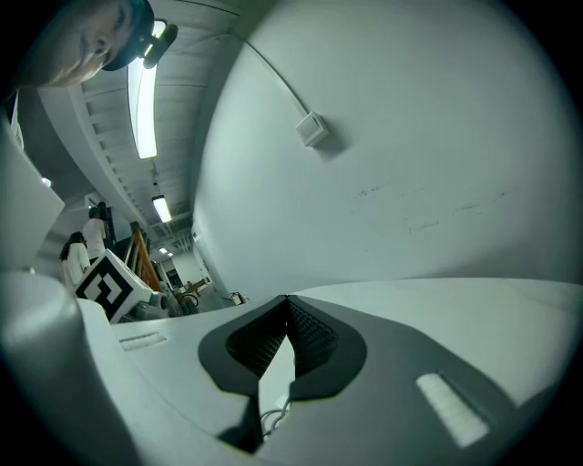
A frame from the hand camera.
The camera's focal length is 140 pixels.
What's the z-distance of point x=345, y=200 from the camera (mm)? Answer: about 419 mm
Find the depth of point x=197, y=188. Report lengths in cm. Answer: about 176.4 cm
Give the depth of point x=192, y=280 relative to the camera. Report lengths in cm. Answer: about 515.8 cm
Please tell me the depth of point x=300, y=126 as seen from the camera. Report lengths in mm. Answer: about 382 mm
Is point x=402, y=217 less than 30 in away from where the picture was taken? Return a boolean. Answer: true
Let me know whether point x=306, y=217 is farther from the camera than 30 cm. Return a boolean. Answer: true
